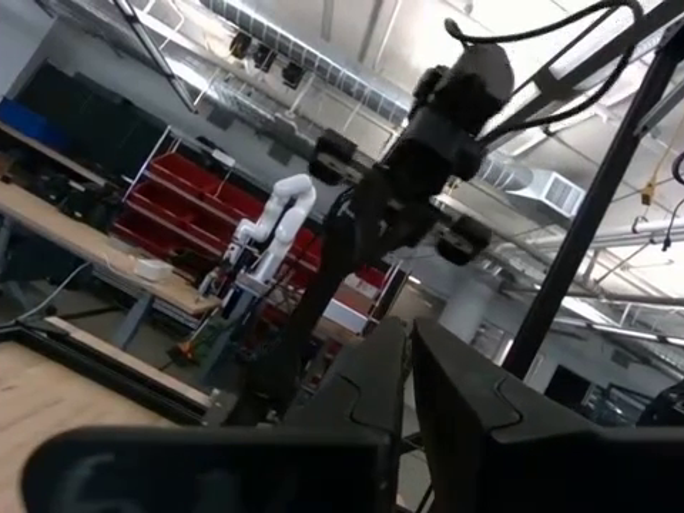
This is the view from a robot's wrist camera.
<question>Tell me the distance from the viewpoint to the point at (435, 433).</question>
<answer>8.4cm.</answer>
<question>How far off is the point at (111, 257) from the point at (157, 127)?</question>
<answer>308.5cm.</answer>
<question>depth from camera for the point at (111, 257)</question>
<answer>230.3cm.</answer>
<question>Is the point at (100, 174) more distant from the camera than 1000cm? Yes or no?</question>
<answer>No.</answer>
